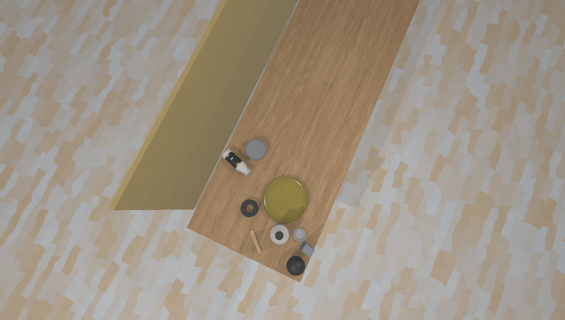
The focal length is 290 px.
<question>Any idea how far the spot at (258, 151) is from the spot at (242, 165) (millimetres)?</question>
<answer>About 90 millimetres.</answer>
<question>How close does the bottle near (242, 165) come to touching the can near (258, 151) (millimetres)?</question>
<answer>About 28 millimetres.</answer>
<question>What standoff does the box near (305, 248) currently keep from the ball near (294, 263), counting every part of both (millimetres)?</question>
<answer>About 26 millimetres.</answer>
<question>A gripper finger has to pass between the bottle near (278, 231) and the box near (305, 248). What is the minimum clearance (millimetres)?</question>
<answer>About 62 millimetres.</answer>
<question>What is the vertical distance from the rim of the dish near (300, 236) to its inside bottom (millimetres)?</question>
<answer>About 8 millimetres.</answer>
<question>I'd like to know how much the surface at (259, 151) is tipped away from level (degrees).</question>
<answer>About 0 deg.</answer>
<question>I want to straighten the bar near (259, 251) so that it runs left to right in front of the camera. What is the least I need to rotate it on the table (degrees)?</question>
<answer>About 67 deg.</answer>
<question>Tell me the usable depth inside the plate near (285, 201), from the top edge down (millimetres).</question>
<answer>About 10 millimetres.</answer>
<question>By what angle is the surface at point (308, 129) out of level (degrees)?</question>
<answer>About 0 deg.</answer>
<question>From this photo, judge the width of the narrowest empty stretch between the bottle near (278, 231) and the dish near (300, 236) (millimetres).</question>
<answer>About 19 millimetres.</answer>
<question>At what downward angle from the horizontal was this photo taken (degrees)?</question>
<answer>About 80 deg.</answer>
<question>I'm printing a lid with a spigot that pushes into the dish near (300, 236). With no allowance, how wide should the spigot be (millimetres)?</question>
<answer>About 45 millimetres.</answer>
